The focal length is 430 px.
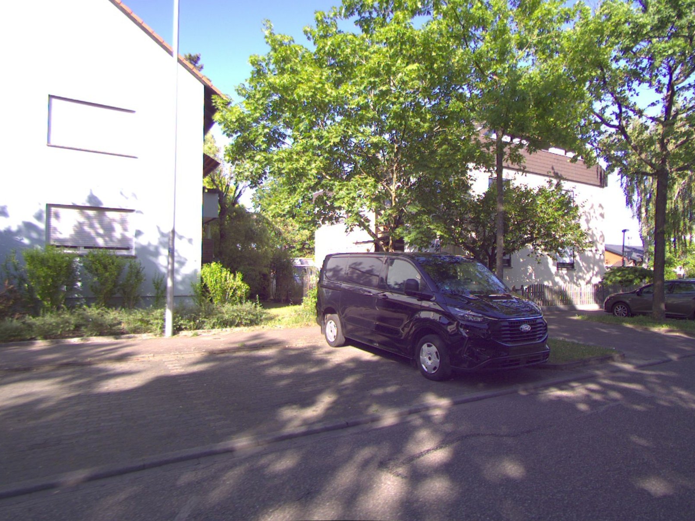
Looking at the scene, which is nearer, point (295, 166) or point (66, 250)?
point (295, 166)

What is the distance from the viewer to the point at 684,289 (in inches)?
549

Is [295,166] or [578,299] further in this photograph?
[578,299]

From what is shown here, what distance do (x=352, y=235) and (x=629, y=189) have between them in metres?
15.5

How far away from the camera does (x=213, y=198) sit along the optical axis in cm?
1672

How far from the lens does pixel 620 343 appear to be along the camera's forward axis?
9.46m

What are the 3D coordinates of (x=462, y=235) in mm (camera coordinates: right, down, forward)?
(4584, -984, 17196)

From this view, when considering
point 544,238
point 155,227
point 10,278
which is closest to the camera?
point 10,278

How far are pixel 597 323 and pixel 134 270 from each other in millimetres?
13188

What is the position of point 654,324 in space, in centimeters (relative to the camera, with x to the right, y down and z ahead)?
(875, 175, 1227)

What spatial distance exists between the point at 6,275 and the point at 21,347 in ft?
11.6

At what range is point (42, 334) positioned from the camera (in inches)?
346

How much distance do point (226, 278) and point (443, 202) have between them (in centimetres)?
827

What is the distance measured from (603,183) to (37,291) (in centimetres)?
2697

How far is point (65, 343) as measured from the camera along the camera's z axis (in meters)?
8.50

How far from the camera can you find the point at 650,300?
43.3ft

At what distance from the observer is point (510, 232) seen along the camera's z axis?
1734 cm

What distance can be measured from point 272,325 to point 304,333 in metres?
1.55

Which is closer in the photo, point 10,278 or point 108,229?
point 10,278

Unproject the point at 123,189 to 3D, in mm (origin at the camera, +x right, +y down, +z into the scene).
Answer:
(-6295, -1903, 11957)

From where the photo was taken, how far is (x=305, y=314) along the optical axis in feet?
38.4

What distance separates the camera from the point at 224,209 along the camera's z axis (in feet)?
63.0

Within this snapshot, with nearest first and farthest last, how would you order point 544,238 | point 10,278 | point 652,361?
point 652,361 < point 10,278 < point 544,238
